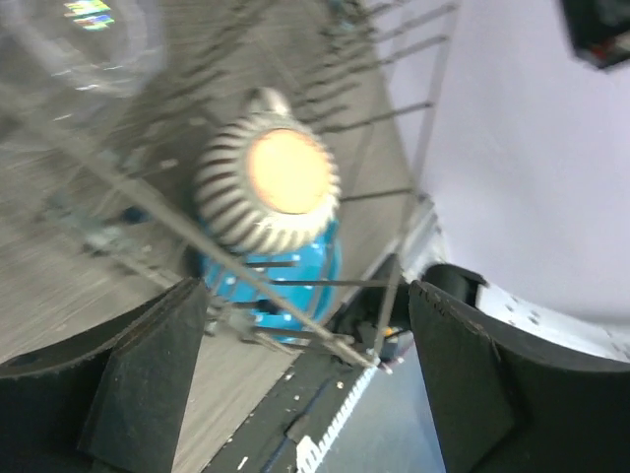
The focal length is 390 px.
Prompt: does the spot at pixel <391, 232> sit further than 100 cm away from the lens
(Y/N)
Response: N

Prompt: For the spot at pixel <460, 116> and the spot at pixel <160, 279>, how much farther from the camera is the first in centimeters? Digits only.
Response: 35.4

Prompt: how far away is the spot at pixel <410, 334> from the camera in this shot
[centimeters] Digits only.
Response: 65.5

